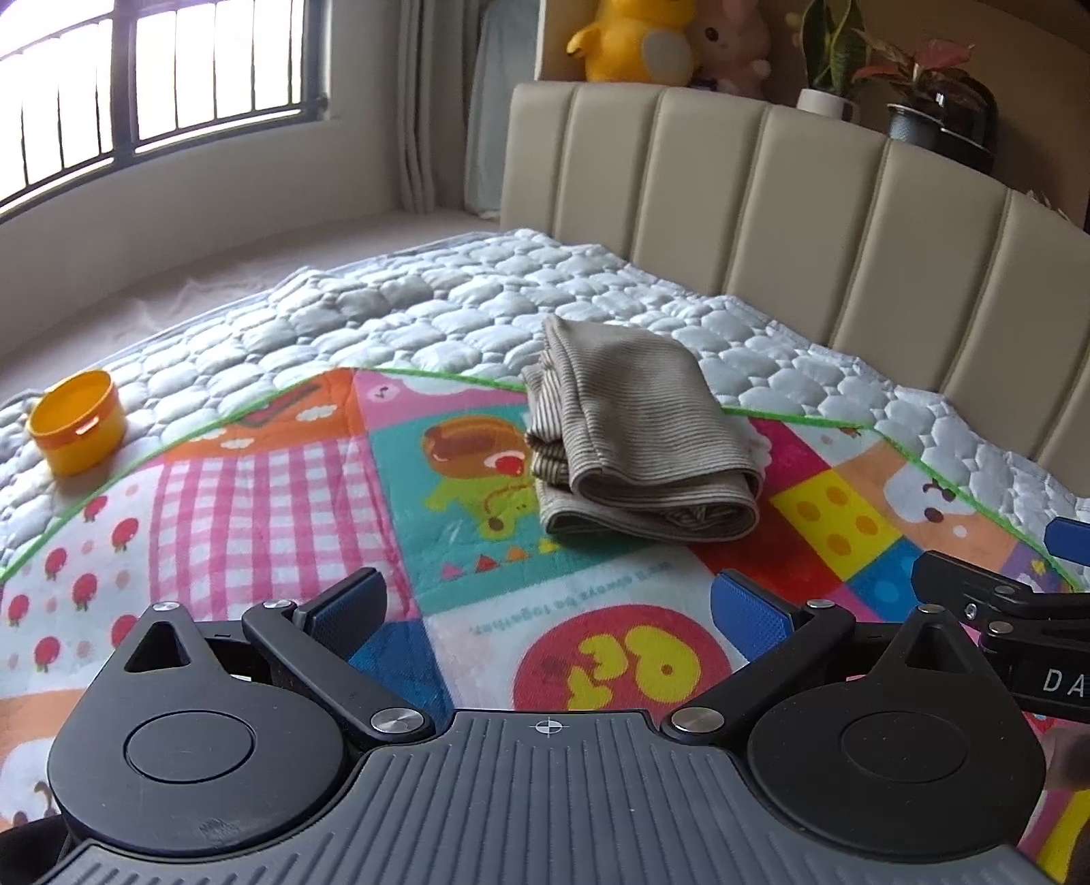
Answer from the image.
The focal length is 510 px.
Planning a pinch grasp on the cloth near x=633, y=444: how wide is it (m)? 0.160 meters
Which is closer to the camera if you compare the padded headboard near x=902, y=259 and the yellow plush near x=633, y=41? the padded headboard
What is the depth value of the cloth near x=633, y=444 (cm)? 36.7 centimeters
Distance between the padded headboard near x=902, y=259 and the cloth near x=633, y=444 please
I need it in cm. 51.8 centimeters
